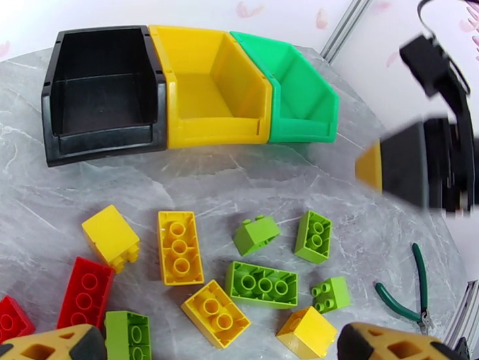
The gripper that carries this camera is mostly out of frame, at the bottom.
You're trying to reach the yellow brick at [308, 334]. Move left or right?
Right
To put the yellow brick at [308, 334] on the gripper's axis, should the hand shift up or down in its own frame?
Down
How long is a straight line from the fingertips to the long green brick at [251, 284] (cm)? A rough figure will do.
Roughly 14cm
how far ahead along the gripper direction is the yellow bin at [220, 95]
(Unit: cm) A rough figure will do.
Roughly 35cm
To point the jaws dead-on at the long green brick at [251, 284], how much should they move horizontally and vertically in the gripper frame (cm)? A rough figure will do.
Right by 2cm and down by 8cm
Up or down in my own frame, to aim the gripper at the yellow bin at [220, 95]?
Up
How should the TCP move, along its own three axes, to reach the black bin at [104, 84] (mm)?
Left by 159mm, up by 84mm and forward by 301mm
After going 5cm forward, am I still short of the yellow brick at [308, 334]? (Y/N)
Y
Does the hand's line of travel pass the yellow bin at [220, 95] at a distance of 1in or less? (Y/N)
N
